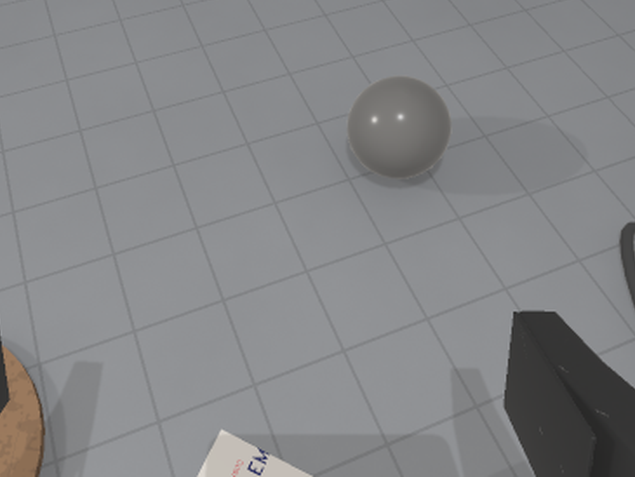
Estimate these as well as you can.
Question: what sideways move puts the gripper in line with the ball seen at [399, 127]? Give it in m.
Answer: From here, 0.045 m right.

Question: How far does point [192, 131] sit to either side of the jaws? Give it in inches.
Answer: That's 1.4 in left.

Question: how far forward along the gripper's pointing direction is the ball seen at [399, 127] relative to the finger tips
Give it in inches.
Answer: Close to 4.3 in.

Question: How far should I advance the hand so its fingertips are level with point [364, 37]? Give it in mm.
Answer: Roughly 201 mm.

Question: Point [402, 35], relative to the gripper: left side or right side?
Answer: Right, I think.

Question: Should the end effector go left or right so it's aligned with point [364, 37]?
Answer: Right, no doubt.

